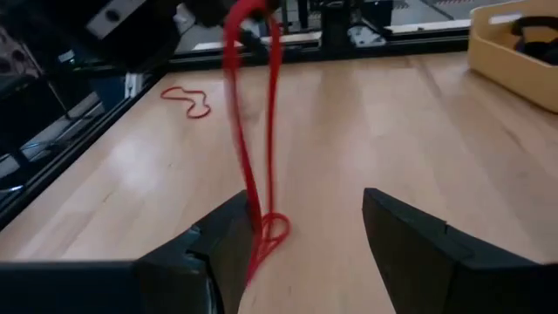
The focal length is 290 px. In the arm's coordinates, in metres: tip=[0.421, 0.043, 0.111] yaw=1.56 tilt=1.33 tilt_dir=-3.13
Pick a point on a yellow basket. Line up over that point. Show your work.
Yellow basket: at (526, 74)
Spot straight below the gripper: below the picture
Error right in the picture ≈ 0.274 m
Error up in the picture ≈ 0.250 m
Picture right, in the arm's axes = (cos(yaw), sin(yaw)) = (cos(1.56), sin(1.56)) = (0.011, 1.000)
Picture up, in the arm's axes = (-sin(yaw), cos(yaw)) = (-1.000, 0.011)
Move = error right · picture right + error up · picture up = 0.274 · (0.011, 1.000) + 0.250 · (-1.000, 0.011) = (-0.247, 0.277) m
New position = tip + move = (0.421, 0.043) + (-0.247, 0.277) = (0.174, 0.320) m
Length of the move = √((-0.247)² + 0.277²) = 0.371 m
Already lined up (within 0.02 m)? 0.371 ≥ 0.02, so no
